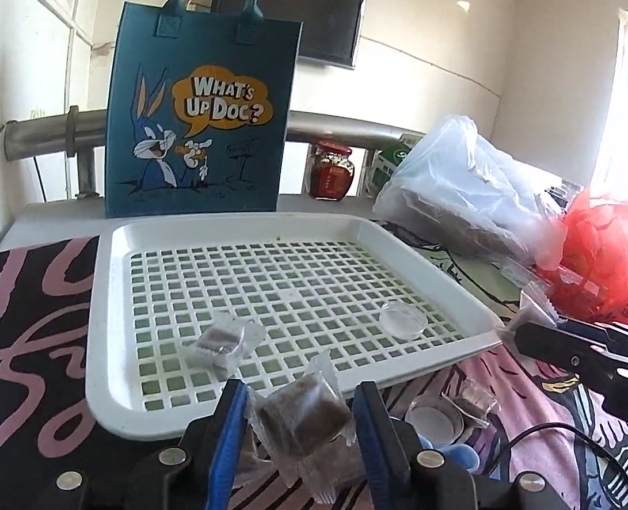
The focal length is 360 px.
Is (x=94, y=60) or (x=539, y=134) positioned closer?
(x=94, y=60)

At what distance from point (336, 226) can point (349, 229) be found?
0.019 m

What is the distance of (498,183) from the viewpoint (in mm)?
482

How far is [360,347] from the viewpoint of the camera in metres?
0.251

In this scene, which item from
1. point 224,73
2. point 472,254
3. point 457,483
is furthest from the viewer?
point 472,254

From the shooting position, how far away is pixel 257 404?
0.108 meters

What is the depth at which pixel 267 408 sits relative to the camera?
10.5 cm

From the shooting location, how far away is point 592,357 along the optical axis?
126 mm

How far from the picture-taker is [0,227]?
347 millimetres

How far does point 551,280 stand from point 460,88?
2.066m

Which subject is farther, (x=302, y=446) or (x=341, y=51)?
(x=341, y=51)

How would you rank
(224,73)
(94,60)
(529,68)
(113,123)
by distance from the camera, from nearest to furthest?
(113,123), (224,73), (94,60), (529,68)

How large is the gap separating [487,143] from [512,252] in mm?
167

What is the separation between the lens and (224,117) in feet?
1.496

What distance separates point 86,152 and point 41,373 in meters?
0.400

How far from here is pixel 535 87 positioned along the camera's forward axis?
188.4cm

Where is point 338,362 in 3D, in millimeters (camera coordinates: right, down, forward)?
(17, 73, 232)

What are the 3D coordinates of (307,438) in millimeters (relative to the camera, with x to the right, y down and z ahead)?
(-2, 56, 99)

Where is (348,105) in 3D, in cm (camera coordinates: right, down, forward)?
(18.8, -80.7, 177.4)

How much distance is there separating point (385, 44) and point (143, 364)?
2.002 m

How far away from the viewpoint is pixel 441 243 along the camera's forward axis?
1.675 ft

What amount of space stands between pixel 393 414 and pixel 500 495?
0.161 metres

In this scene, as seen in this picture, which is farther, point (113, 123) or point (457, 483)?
point (113, 123)
